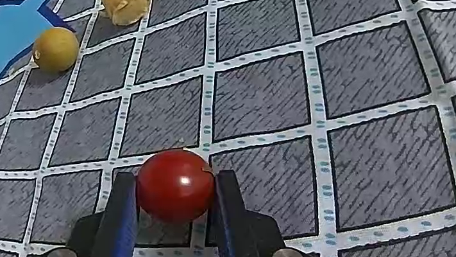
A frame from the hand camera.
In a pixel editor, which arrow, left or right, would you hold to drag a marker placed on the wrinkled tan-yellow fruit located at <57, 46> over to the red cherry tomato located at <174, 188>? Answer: Right
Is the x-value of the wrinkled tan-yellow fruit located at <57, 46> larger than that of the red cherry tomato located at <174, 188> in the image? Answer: No
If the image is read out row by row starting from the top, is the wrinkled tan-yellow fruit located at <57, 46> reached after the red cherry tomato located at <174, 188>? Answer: No
